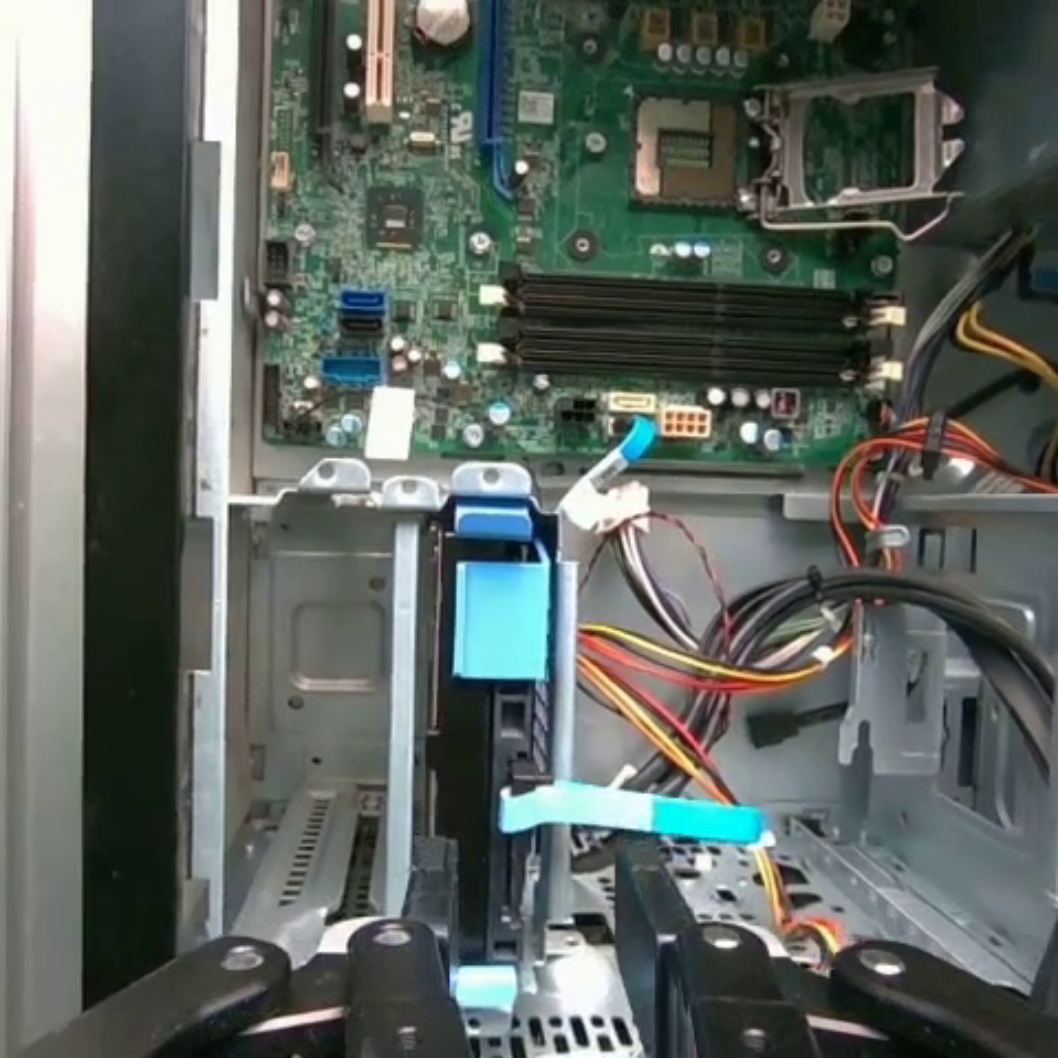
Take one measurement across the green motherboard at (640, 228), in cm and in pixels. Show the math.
True size ≈ 24.2 cm
Edges: (265, 218), (891, 236)
Apparent size = √((891 - 265)² + (236 - 218)²) = 626 px
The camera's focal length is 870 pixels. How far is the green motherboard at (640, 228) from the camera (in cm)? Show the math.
Depth = focal length × true size / apparent size = 870 × 24.2 / 626 = 33.6 cm
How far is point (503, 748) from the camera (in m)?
0.20
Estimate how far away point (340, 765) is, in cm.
34.9
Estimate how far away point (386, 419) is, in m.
0.27
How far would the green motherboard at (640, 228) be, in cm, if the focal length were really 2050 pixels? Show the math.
Depth = focal length × true size / apparent size = 2050 × 24.2 / 626 = 79.2 cm
